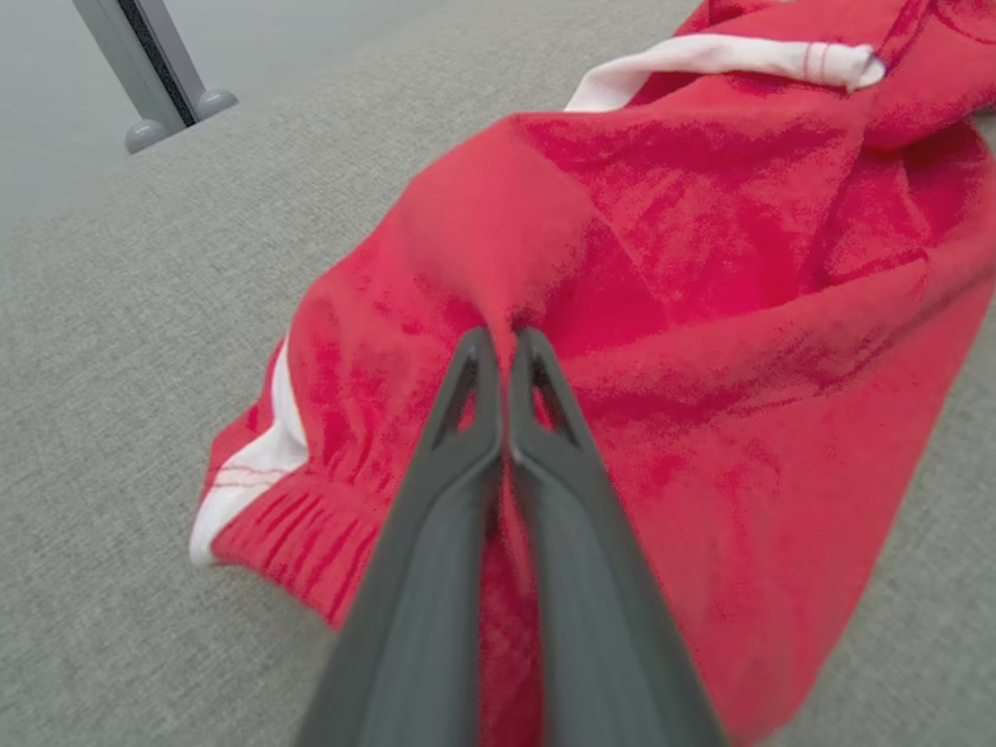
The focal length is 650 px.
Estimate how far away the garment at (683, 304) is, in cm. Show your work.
Actual size: about 14.6 cm
Opposite edges: (409, 184), (935, 415)
Size in pixels = sqrt((935 - 409)^2 + (415 - 184)^2) = 574 px
Distance from the camera = focal length * actual size / size in pixels = 650 * 14.6 / 574 = 16.5 cm
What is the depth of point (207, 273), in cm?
23.5
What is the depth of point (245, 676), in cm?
14.1
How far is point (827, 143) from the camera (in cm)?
18.3
